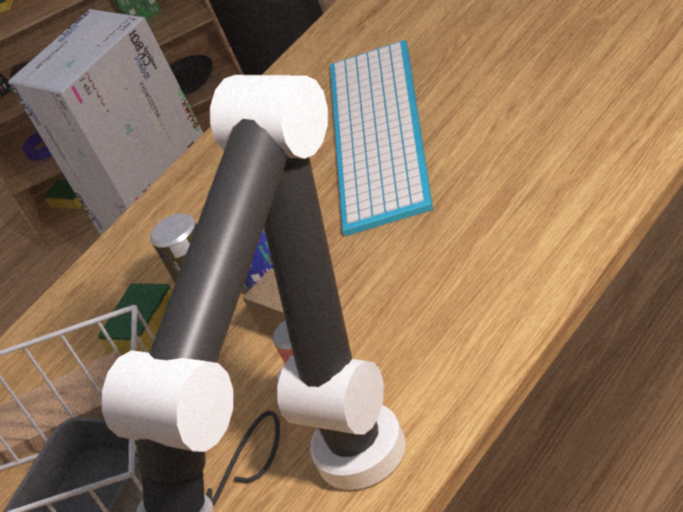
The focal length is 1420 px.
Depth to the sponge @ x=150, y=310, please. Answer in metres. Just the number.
1.95
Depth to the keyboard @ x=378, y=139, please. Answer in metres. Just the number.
2.10
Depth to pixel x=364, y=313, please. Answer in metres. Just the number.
1.86
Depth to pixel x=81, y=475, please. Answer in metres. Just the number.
1.81
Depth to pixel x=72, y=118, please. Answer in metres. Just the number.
3.03
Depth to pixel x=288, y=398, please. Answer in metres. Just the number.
1.59
